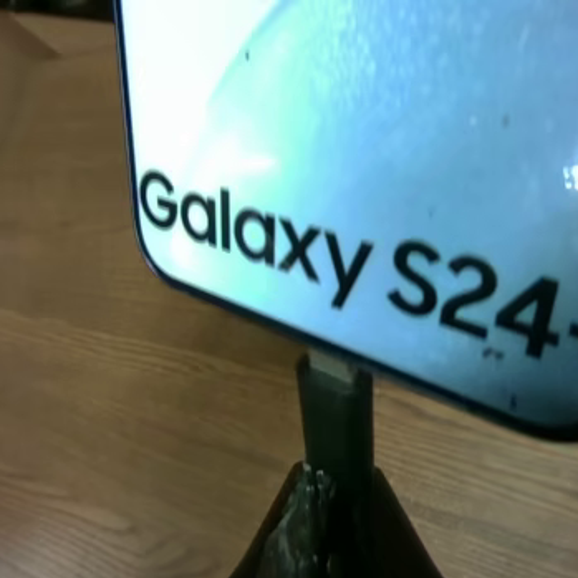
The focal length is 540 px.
Question: what's the side-to-side gap from the fingers to the phone at (421, 164)
Use inches. Count right as positive.
Answer: +0.3

Question: Give the depth of the phone at (421, 164) relative to the camera. Use inches.
Answer: 2.3

